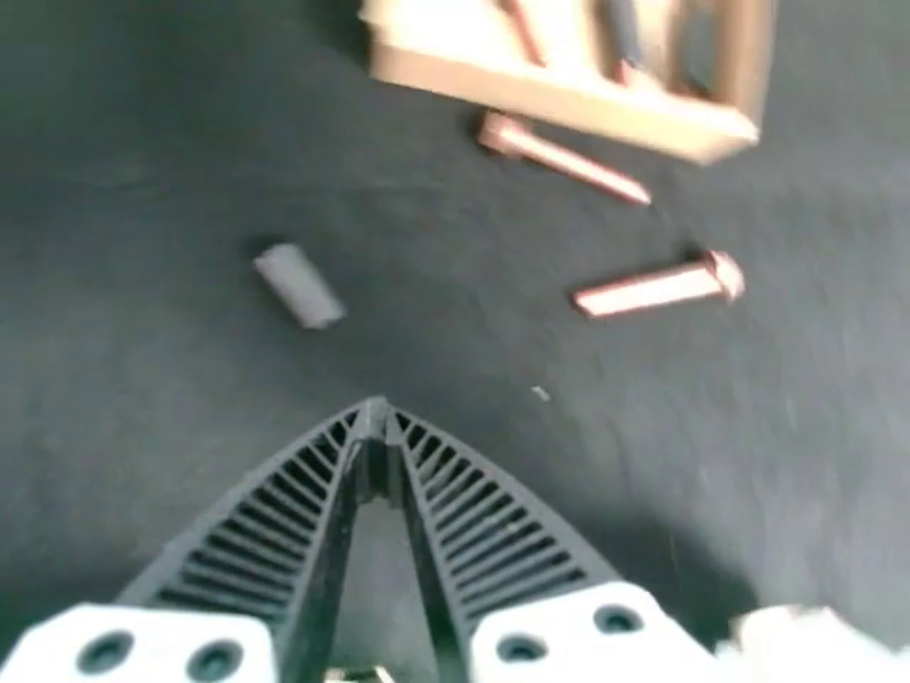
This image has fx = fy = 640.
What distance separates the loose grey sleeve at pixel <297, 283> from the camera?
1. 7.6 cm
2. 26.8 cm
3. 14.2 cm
2

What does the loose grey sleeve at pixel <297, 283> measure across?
2.0 cm

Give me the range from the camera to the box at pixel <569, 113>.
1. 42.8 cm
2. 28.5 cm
2

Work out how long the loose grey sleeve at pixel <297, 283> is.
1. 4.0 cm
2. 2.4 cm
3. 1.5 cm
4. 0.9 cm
1

